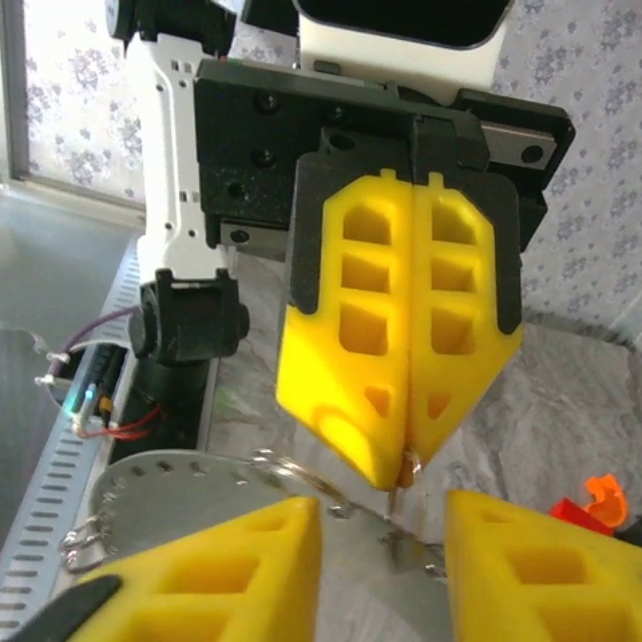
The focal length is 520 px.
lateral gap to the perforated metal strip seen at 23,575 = left 25 centimetres
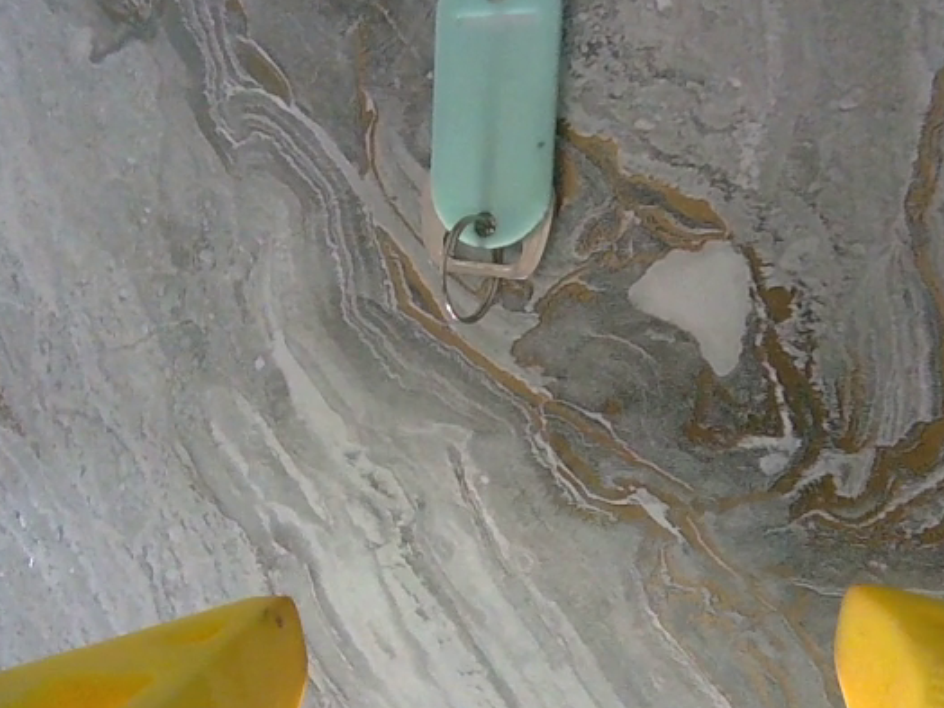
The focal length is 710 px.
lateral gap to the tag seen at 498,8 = left 1 centimetre
